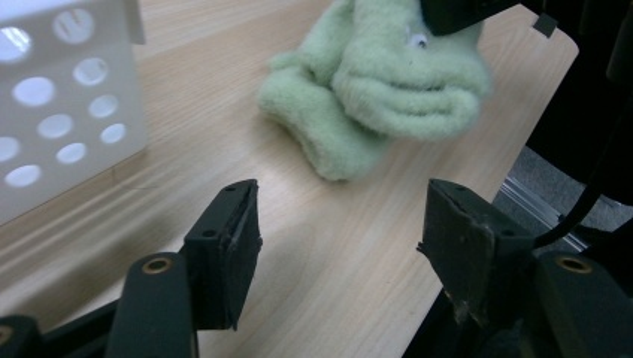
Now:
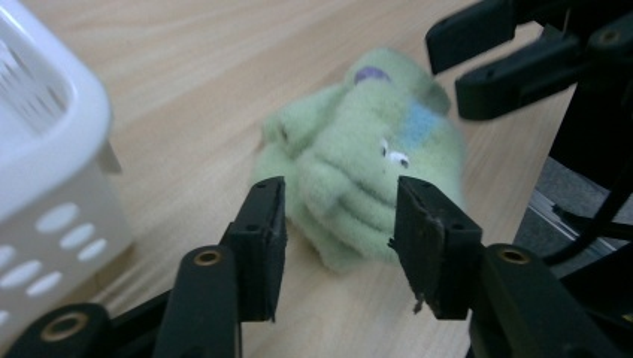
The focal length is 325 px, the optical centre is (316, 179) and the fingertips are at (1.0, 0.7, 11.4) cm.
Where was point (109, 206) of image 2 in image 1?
[131, 86]
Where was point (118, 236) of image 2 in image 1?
[136, 128]
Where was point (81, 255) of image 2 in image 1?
[104, 134]
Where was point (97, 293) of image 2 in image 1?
[112, 185]
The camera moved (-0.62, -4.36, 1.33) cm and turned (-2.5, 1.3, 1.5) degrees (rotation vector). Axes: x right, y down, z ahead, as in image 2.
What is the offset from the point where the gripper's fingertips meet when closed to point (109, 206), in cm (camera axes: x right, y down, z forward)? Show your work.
In image 1: (131, 86)
Lens distortion: small
Corrected for the turn = (131, 86) rotated by (2.5, -1.3, -1.5) degrees = (116, 74)
Parallax in y = 74 - 206 = -132 px
Pixels from centre = 74 - 179 = -105 px
Depth = (focal length * move down - pixels from centre * move ahead) / parallax = (325 * (-4.36) - (-105) * 1.33) / (-132) = (-1417 - (-139.65)) / (-132) = -1277.35 / (-132) = 9.7 cm
Right of the camera = (x - centre x) * depth / focal length = (109 - 316) * 9.7 / 325 = -6.2 cm
Down from the camera = (y - centre y) * depth / focal length = (206 - 179) * 9.7 / 325 = 0.8 cm
Offset = (right, down, depth) - fingertips = (-6.2, 0.8, 9.7) - (1.0, 0.7, 11.4) = (-7.2, 0.1, -1.7) cm
Would the fingertips close on that exact spot? no
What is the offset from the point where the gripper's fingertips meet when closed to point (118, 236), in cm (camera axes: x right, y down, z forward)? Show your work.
In image 1: (136, 128)
Lens distortion: small
Corrected for the turn = (136, 128) rotated by (2.5, -1.3, -1.5) degrees = (123, 118)
Parallax in y = 118 - 236 = -118 px
Pixels from centre = 118 - 179 = -61 px
Depth = (focal length * move down - pixels from centre * move ahead) / parallax = (325 * (-4.36) - (-61) * 1.33) / (-118) = (-1417 - (-81.13)) / (-118) = -1335.87 / (-118) = 11.3 cm
Right of the camera = (x - centre x) * depth / focal length = (118 - 316) * 11.3 / 325 = -6.9 cm
Down from the camera = (y - centre y) * depth / focal length = (236 - 179) * 11.3 / 325 = 2.0 cm
Offset = (right, down, depth) - fingertips = (-6.9, 2.0, 11.3) - (1.0, 0.7, 11.4) = (-7.9, 1.3, -0.1) cm
Would the fingertips close on that exact spot? no
